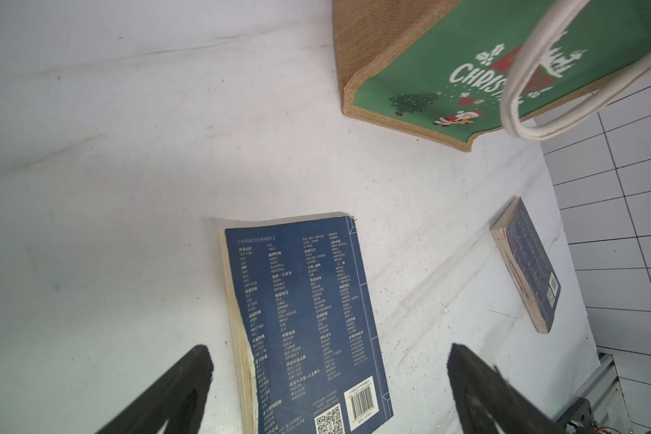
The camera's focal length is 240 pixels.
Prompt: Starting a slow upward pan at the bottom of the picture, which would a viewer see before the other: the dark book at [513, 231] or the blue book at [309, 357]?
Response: the blue book

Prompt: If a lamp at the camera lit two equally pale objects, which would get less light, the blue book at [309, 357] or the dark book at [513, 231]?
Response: the dark book

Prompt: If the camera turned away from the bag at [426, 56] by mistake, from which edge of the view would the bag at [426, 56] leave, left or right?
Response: right

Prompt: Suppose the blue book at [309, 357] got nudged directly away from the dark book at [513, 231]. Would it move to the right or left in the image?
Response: left

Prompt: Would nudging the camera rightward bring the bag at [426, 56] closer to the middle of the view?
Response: yes

